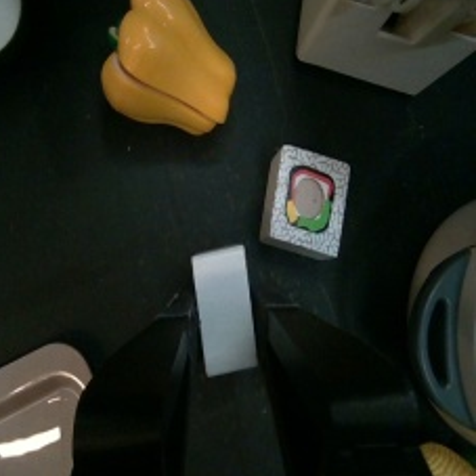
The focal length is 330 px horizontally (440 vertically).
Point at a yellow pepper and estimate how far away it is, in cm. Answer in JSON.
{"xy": [170, 63], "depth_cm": 15.2}
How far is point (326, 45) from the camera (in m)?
0.17
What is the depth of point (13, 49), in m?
0.16
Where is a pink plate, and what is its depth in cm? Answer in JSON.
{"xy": [3, 424], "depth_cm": 16.7}
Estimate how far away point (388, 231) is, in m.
0.19
